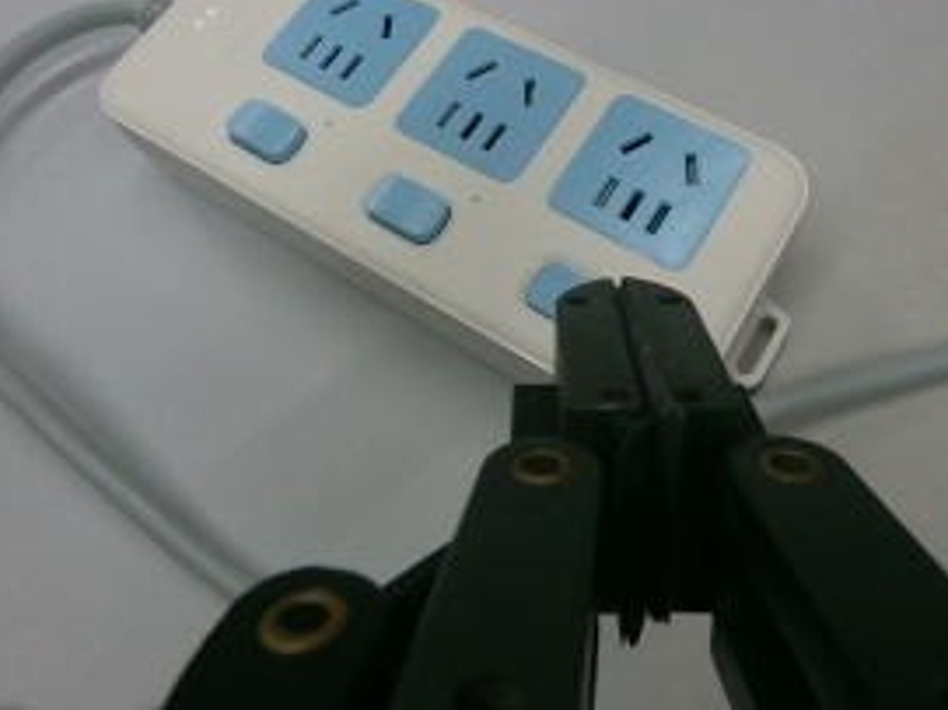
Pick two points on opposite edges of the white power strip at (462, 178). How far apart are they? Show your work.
Physical size ≈ 17.4 cm
Edges: (148, 33), (786, 328)
Size in pixels = √((786 − 148)² + (328 − 33)²) = 703 px
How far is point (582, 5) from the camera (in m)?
0.223
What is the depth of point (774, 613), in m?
0.062
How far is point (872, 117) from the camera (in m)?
0.202
